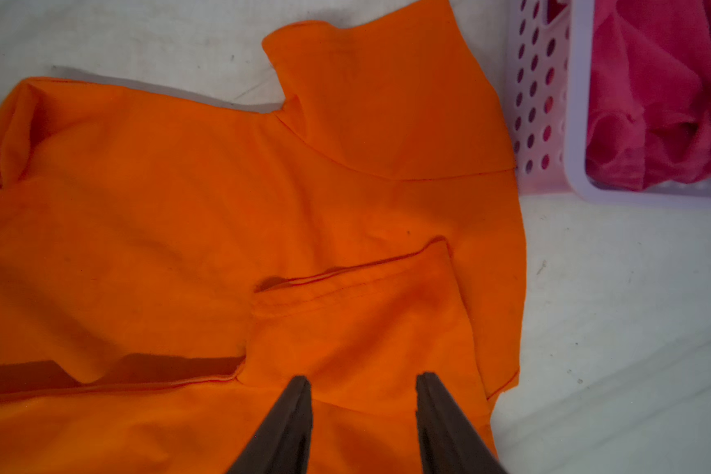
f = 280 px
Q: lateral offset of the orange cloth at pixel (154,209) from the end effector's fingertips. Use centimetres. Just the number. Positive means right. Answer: -14.7
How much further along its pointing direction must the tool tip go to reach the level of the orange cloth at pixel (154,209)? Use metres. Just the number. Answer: 0.116
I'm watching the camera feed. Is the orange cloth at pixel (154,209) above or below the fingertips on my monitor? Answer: above
